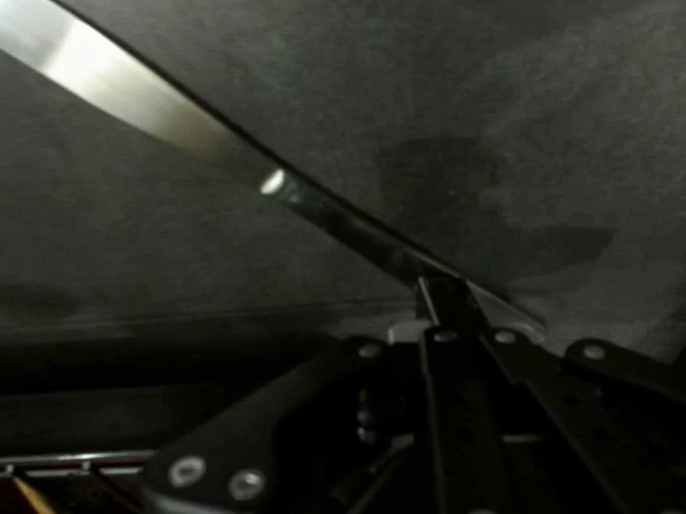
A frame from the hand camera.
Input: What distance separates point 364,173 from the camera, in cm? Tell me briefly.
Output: Point 364,173 appears at a camera distance of 14.4 centimetres.
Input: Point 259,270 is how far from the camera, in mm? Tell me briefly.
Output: Point 259,270 appears at a camera distance of 173 millimetres.
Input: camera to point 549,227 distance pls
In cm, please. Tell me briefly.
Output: The camera is separated from point 549,227 by 15.7 centimetres.
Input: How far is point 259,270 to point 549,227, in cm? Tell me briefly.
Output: The distance from point 259,270 to point 549,227 is 9.2 centimetres.
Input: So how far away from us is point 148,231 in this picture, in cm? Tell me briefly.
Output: The distance between the lens and point 148,231 is 16.2 centimetres.
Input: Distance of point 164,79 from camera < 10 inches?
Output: Yes
